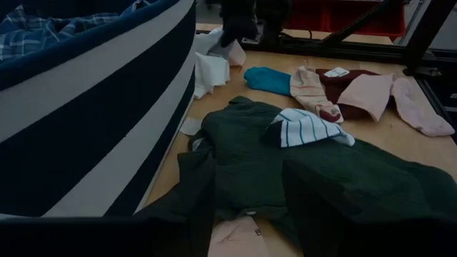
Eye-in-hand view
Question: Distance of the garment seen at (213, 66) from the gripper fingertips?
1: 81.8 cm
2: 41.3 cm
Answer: 2

